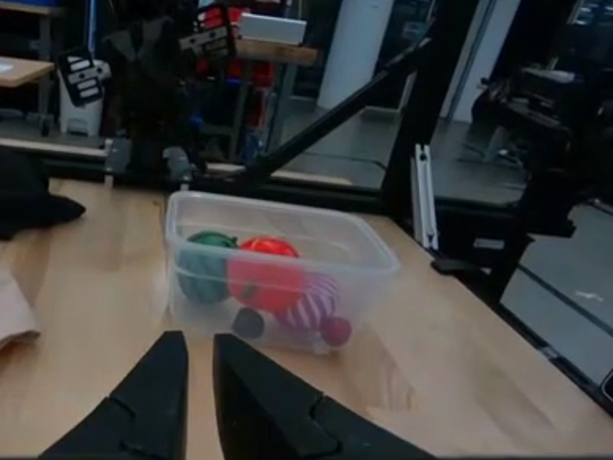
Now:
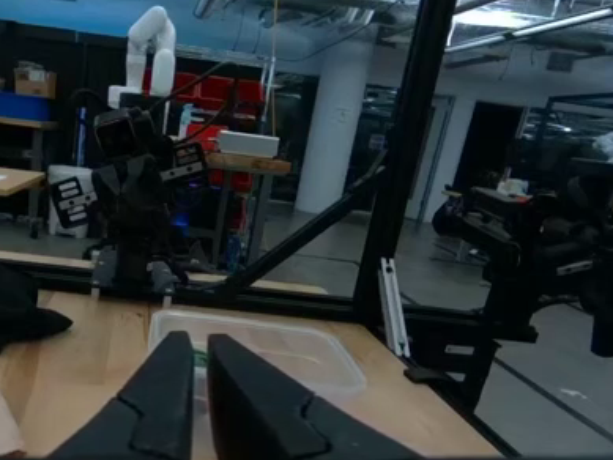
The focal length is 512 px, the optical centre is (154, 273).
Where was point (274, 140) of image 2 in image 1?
[301, 25]
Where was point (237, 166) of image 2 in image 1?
[258, 54]
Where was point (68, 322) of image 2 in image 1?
[81, 209]
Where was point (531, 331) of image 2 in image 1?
[569, 225]
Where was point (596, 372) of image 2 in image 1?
out of view
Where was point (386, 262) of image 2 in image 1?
[421, 149]
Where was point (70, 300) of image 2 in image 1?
[82, 187]
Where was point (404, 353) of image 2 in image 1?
[431, 245]
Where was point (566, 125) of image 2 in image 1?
out of view
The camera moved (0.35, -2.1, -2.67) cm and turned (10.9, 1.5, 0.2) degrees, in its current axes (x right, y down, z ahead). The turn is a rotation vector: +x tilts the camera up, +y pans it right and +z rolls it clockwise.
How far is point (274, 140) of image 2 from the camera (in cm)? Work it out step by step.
In image 1: (301, 25)
Lens distortion: small
Without the rotation = (301, 25) rotated by (-10.9, -1.5, -0.2) degrees = (276, 137)
Disparity in y = 137 - 140 = -3 px, too small to triangulate
Estimated depth ~ 270.6 cm
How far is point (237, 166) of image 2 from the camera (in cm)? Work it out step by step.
In image 1: (258, 54)
Lens distortion: small
Without the rotation = (258, 54) rotated by (-10.9, -1.5, -0.2) degrees = (238, 162)
Disparity in y = 162 - 166 = -4 px, too small to triangulate
Estimated depth ~ 265.6 cm
